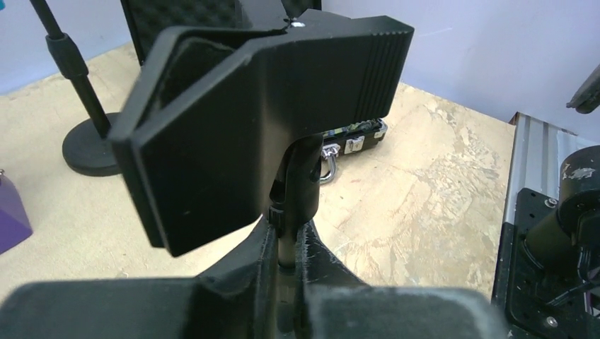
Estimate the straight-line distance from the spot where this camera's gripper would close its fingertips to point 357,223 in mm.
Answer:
230

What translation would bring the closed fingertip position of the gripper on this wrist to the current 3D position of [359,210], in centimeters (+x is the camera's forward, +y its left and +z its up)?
(22.7, -7.5, -2.4)

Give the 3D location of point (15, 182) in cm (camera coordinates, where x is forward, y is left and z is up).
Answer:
(35.2, 33.8, -1.2)

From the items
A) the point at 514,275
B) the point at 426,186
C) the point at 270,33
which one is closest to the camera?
the point at 270,33

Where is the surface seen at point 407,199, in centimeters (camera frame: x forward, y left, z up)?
(39.7, -13.5, -3.6)

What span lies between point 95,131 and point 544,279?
564 millimetres

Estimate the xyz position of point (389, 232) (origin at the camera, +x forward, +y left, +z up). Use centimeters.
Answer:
(35.9, -10.0, -7.2)

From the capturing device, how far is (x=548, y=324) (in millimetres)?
295

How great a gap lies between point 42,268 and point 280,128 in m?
0.34

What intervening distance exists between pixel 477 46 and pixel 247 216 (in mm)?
580

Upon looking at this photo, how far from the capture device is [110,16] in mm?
556

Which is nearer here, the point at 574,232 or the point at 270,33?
the point at 270,33

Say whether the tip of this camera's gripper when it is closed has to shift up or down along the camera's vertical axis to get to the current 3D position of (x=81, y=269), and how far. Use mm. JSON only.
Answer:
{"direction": "down", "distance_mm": 71}

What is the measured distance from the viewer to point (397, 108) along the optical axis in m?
0.53

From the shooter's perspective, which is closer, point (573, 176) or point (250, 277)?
point (250, 277)

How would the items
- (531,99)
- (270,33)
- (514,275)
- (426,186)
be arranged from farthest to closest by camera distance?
(531,99) → (426,186) → (514,275) → (270,33)

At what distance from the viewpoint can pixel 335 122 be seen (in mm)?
88

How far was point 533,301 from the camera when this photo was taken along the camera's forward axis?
31.0cm

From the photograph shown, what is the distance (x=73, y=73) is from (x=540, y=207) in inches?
22.69

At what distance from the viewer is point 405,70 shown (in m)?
0.60

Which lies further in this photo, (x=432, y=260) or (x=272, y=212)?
(x=432, y=260)

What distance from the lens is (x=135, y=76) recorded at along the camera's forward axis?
0.51 meters

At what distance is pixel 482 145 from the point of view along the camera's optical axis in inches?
19.12

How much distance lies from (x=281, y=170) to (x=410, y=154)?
1.286 feet

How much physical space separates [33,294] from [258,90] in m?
0.04

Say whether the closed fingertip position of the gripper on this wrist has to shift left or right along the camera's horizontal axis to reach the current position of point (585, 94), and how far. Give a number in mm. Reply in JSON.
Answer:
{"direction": "right", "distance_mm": 96}

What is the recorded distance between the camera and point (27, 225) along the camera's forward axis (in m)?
0.31
